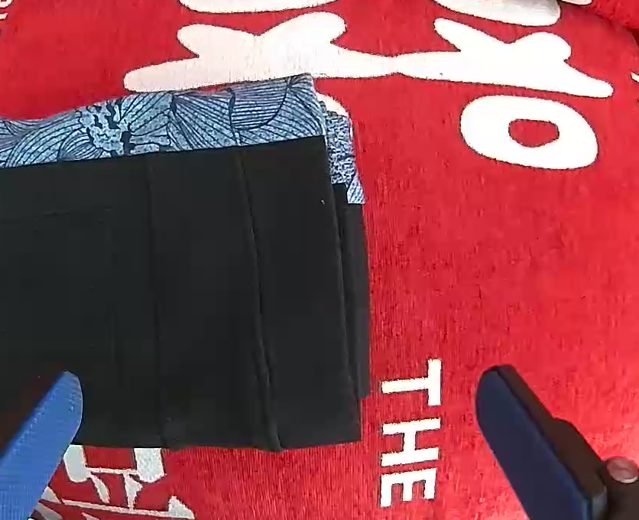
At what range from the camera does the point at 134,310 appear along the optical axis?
0.23 meters

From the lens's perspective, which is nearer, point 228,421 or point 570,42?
point 228,421

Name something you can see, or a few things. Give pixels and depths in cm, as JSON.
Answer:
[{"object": "blue garment", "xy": [135, 128], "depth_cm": 23.1}]

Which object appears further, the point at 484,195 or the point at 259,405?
the point at 484,195

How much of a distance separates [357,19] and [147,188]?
21.0cm

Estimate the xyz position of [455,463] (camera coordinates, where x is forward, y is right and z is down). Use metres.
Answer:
(0.296, 0.096, 0.142)

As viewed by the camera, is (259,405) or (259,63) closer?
(259,405)

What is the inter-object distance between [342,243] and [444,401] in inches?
5.40

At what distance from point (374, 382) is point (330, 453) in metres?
0.06

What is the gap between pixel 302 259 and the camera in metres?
0.23

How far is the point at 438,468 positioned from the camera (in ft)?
0.97

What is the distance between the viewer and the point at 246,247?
229 mm

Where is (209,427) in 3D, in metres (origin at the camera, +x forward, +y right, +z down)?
(0.222, -0.054, 0.085)

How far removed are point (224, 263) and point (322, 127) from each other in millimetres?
83

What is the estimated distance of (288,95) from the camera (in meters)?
0.23

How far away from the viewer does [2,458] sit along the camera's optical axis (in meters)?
0.07

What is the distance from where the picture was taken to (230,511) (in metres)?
0.29

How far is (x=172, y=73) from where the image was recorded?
1.017 ft
